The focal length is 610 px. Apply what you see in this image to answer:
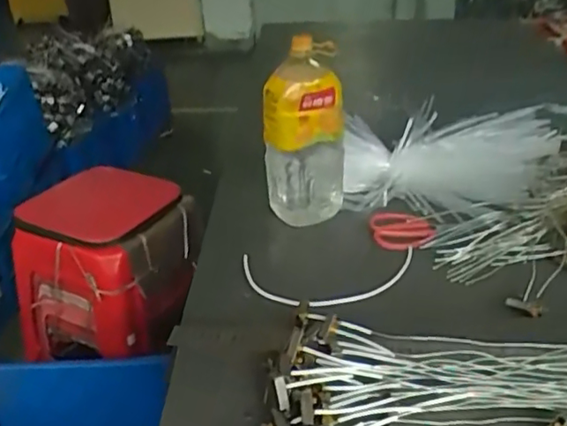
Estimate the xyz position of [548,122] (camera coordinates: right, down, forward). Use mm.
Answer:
(517, -177, 1179)

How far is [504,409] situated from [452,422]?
5.5cm

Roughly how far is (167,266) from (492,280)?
668mm

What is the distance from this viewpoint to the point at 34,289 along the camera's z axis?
4.087 feet

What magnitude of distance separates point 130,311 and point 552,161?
0.819m

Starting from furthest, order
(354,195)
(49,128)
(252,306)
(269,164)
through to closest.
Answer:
1. (49,128)
2. (354,195)
3. (269,164)
4. (252,306)

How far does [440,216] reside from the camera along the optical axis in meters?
0.953

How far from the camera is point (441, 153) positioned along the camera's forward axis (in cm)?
105.1

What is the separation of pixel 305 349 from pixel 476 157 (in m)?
0.526

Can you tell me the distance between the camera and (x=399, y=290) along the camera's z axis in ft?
2.814

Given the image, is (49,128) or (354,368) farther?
(49,128)

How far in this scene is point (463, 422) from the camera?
59.7 cm

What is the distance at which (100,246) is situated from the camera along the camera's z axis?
3.795 ft

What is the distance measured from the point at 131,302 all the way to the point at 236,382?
566mm

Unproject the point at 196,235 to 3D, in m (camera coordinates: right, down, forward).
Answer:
(-0.178, 0.047, 1.238)

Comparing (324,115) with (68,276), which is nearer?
(324,115)

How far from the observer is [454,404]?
601 mm

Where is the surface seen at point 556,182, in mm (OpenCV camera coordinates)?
(455, -51, 1007)

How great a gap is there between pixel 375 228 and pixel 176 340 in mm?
392

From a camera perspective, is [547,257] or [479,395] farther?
[547,257]

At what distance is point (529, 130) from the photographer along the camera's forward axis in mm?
1136

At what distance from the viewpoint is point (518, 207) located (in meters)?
1.022

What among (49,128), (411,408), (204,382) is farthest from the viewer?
(49,128)
